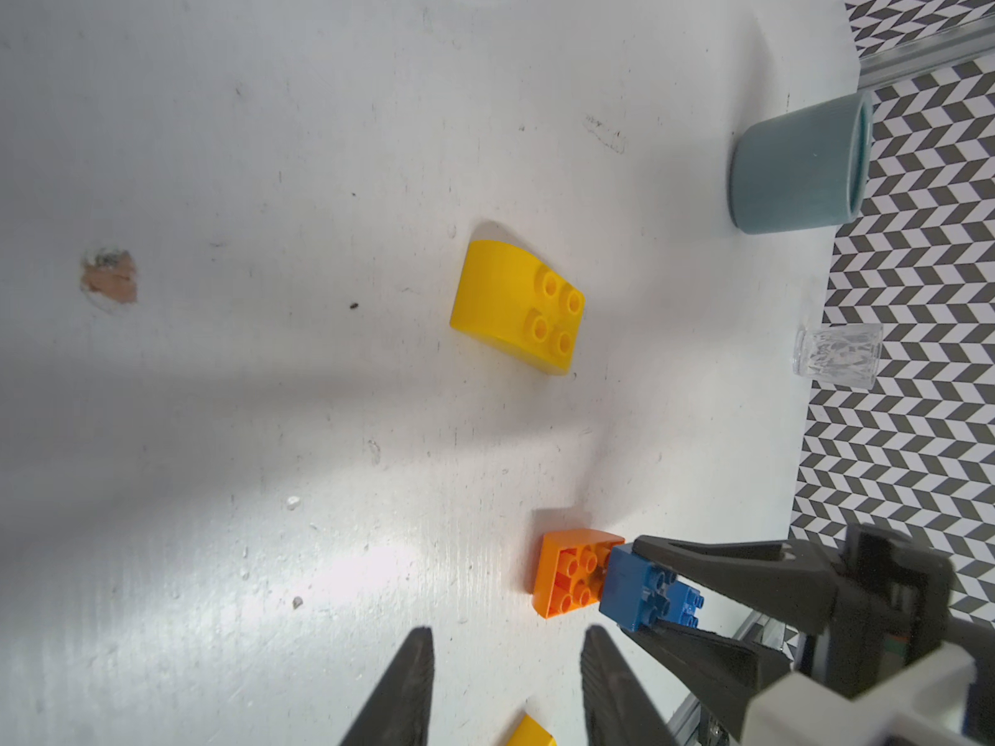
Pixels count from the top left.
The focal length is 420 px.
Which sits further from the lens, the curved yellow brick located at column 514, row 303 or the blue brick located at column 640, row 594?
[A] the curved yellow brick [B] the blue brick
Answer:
[B]
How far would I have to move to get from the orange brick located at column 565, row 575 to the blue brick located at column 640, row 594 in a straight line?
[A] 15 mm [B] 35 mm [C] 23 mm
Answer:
[B]
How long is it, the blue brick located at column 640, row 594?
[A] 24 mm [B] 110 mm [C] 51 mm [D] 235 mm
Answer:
[C]
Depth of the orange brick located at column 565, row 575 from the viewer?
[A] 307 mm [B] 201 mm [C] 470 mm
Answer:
[B]
